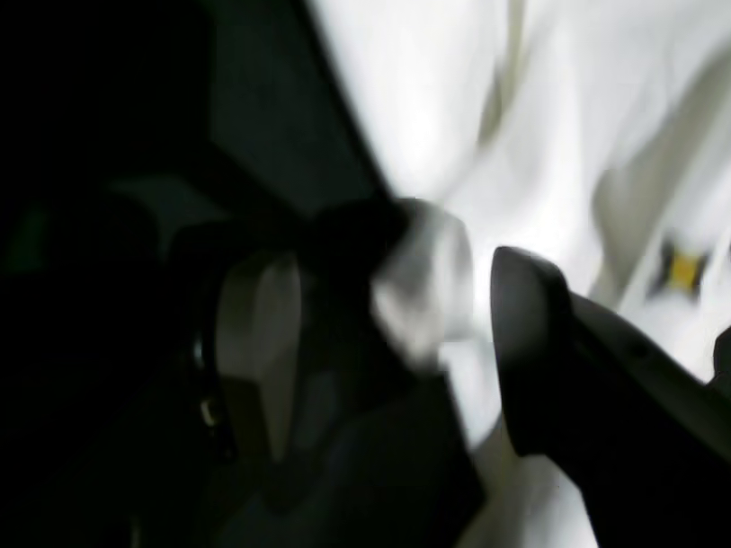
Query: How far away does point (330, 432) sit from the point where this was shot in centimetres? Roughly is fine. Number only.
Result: 13
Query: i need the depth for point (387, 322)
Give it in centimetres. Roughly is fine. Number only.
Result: 13
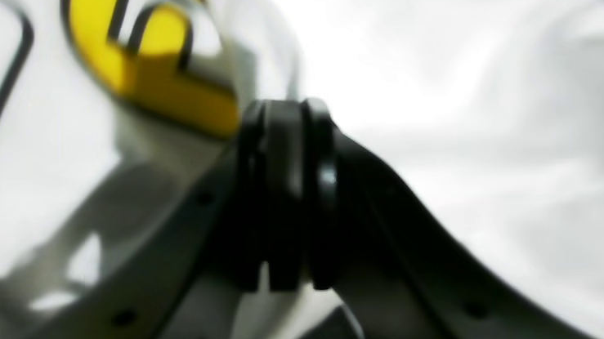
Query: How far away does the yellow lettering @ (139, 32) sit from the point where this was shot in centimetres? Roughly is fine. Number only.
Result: 16
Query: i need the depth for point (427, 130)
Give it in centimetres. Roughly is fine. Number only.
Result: 18
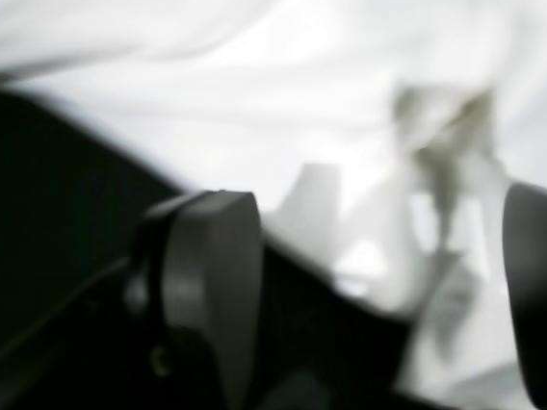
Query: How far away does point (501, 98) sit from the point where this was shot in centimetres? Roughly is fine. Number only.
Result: 20
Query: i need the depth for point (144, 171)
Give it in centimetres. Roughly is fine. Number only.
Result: 21
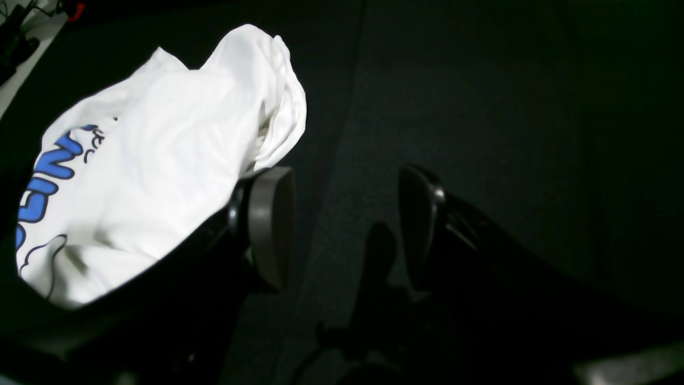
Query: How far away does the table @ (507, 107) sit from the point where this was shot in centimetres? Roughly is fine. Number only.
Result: 27
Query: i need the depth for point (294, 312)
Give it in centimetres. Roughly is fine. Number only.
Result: 24
